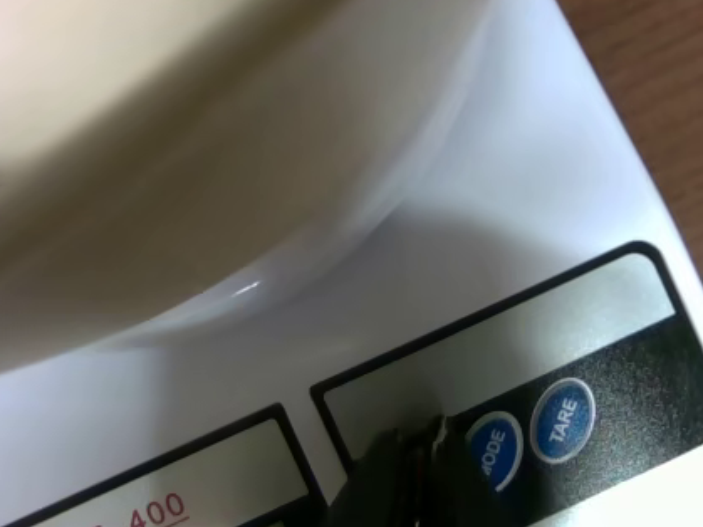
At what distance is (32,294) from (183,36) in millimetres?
58

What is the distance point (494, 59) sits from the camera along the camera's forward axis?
0.100 meters

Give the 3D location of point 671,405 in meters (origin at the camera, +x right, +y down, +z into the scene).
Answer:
(0.057, 0.025, 0.090)

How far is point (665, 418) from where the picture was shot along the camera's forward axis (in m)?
0.090

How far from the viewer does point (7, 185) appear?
113 mm

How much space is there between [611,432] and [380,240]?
54 mm

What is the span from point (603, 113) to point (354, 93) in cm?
4.6

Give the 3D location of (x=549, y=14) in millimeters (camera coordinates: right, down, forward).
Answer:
(38, -48, 101)

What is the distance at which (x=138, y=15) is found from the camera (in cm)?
12.0

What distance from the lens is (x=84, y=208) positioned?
103 millimetres

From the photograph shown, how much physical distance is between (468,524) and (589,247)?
0.054 metres

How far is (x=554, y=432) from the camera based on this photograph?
0.092 meters

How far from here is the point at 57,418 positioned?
103 mm

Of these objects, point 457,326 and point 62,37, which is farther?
point 62,37

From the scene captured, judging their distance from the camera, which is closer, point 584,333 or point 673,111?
point 584,333

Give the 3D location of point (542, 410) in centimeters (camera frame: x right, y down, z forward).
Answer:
(3.4, 2.6, 9.3)

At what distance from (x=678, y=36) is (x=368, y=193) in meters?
0.085

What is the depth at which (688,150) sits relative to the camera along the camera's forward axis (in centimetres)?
11.3

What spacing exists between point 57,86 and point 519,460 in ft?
0.381

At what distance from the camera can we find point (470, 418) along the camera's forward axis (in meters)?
0.094

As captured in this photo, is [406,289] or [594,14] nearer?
[406,289]
